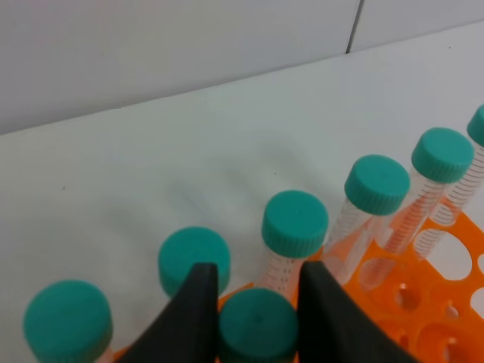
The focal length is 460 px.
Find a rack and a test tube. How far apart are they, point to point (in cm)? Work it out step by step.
Rack: at (423, 302), depth ≈ 23.3 cm
Test tube: at (257, 326), depth ≈ 11.2 cm
Difference in the image plane ≈ 9.0 cm
Depth difference = 23.3 - 11.2 = 12.1 cm
Distance = √(difference in the image plane² + depth difference²) = √(9.0² + 12.1²) = 15.1 cm
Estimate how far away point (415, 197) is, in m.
0.21
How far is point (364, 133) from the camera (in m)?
0.37
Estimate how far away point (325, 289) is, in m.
0.10
